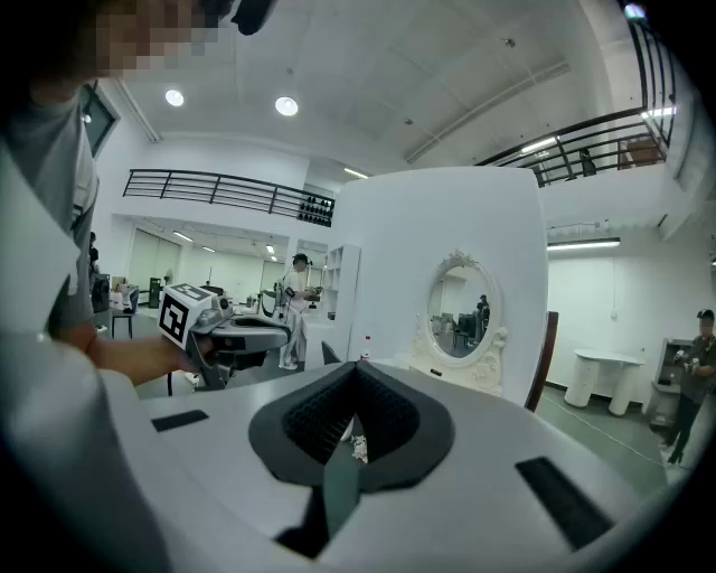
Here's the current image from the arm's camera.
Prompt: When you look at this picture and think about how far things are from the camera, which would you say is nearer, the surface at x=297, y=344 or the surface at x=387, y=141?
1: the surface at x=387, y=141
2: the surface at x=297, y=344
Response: 2

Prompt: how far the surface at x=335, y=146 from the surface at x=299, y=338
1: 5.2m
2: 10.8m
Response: 1

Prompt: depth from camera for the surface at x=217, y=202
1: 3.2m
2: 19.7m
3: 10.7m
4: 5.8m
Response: 1

